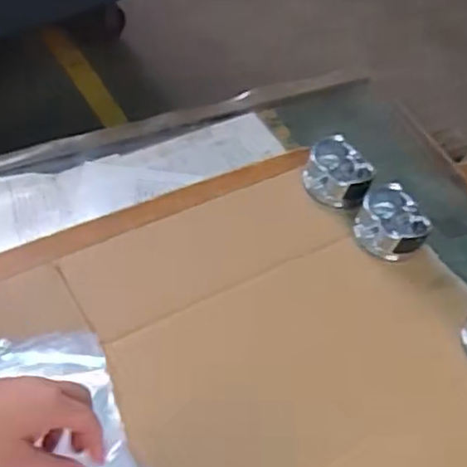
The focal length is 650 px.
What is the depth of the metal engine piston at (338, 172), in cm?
82.3
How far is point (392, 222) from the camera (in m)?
0.760
